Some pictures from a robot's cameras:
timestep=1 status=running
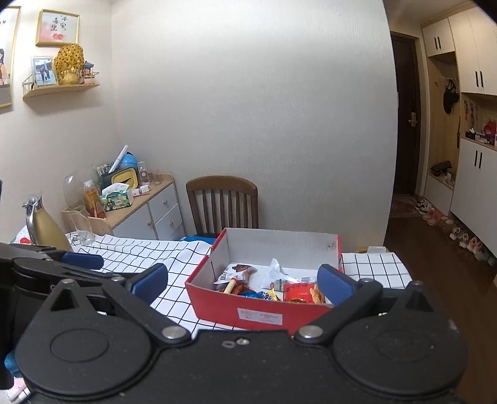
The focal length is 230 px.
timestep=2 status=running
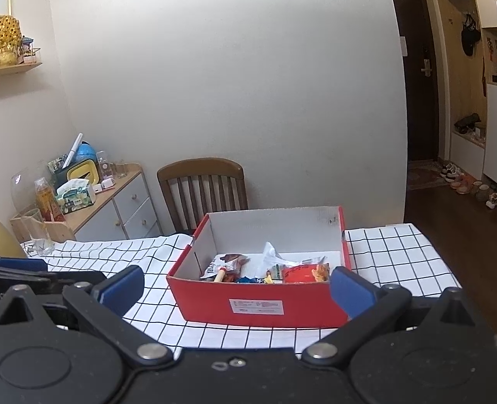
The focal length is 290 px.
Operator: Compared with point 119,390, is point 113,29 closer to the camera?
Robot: no
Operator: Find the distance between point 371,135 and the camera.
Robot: about 119 cm
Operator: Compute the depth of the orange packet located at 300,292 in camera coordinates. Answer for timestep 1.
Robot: about 41 cm
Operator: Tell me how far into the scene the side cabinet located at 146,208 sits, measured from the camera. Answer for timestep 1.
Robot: about 107 cm
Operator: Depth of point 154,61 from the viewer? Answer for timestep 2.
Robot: about 113 cm
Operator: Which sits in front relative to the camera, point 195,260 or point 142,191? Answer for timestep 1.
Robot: point 195,260
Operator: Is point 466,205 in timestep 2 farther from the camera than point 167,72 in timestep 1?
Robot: yes
